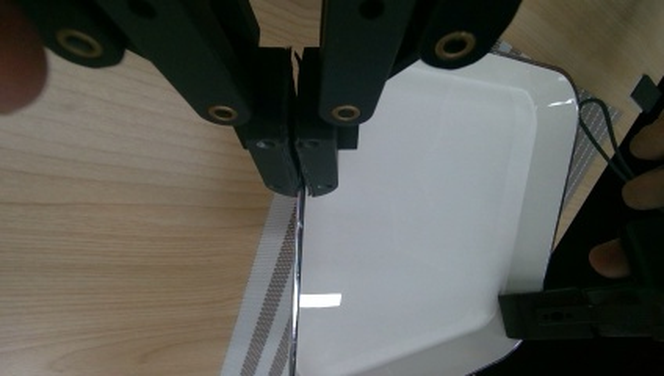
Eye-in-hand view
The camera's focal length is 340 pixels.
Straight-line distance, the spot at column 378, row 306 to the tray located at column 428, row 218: 1.9 in.
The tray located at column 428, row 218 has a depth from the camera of 6.5 in.
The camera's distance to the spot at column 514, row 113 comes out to 7.1 in.
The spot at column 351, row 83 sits 2.4 in from the camera.
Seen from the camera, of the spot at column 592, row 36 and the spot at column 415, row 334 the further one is the spot at column 592, row 36.
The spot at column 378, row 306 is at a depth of 6.4 in.
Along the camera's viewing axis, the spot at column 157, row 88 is 5.6 in out.
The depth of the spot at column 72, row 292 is 6.4 in.
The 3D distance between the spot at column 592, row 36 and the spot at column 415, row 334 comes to 9.8 in.
